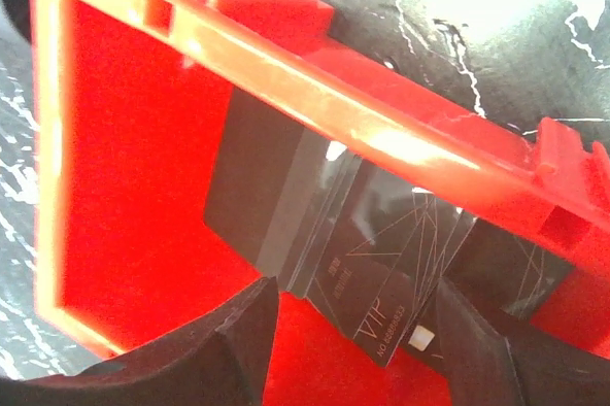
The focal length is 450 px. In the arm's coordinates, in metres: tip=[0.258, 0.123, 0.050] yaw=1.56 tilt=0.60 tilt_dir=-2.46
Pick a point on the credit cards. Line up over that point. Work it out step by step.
Credit cards: at (279, 198)
Spot straight below the gripper: (376, 263)
Offset right in the image ≈ -0.044 m
Offset up in the image ≈ 0.017 m
Image right, in the arm's axes = (cos(yaw), sin(yaw)) = (cos(1.56), sin(1.56)) = (0.011, 1.000)
Image up, in the arm's axes = (-sin(yaw), cos(yaw)) = (-1.000, 0.011)
Move = offset right × image right + offset up × image up = -0.044 × (0.011, 1.000) + 0.017 × (-1.000, 0.011) = (-0.017, -0.044) m
Goal = tip + move = (0.258, 0.123) + (-0.017, -0.044) = (0.241, 0.079) m
Distance to move = √((-0.017)² + (-0.044)²) = 0.047 m
Already lined up (within 0.02 m)? 0.047 ≥ 0.02, so no
